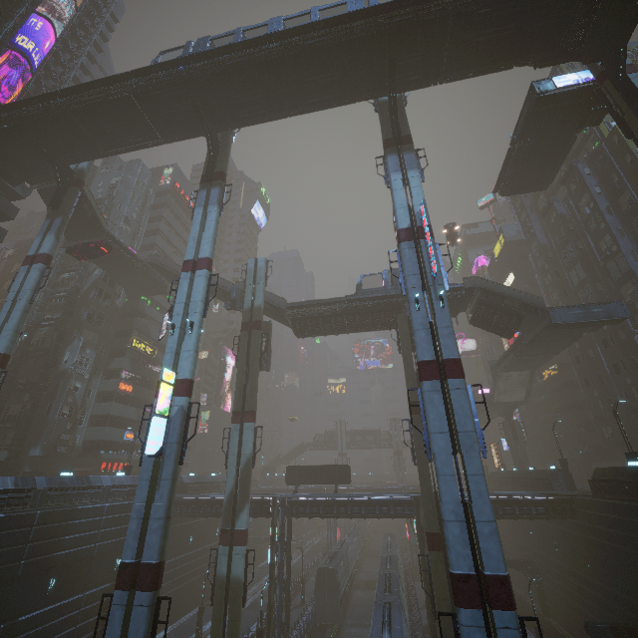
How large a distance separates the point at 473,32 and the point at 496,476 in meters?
53.3

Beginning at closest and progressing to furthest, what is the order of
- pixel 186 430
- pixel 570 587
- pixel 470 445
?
pixel 470 445
pixel 186 430
pixel 570 587

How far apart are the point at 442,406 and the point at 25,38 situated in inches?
2259

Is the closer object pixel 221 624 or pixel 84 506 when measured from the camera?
pixel 221 624

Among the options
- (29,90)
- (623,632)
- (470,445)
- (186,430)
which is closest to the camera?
(470,445)

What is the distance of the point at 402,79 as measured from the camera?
24.6 m

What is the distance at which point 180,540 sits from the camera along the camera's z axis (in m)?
36.5

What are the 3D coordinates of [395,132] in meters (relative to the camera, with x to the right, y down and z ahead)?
(5.86, -14.36, 24.50)

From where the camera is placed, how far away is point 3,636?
19422 mm

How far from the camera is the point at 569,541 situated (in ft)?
95.1

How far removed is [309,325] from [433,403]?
19769mm

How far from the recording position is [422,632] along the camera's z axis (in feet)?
96.5

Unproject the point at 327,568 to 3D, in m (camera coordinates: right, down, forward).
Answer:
(0.93, 27.30, 34.88)

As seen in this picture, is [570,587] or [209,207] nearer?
[209,207]

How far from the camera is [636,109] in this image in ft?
68.3

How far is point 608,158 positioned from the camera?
34.6 m

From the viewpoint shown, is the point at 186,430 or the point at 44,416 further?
the point at 44,416

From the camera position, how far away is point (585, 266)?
38062 mm

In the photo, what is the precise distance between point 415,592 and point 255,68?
56140mm

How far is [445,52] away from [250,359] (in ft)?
95.7

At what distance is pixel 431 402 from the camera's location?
52.1 feet

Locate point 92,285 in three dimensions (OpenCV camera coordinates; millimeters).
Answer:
(-29704, -4374, 41781)

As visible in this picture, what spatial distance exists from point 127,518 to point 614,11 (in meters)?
53.8
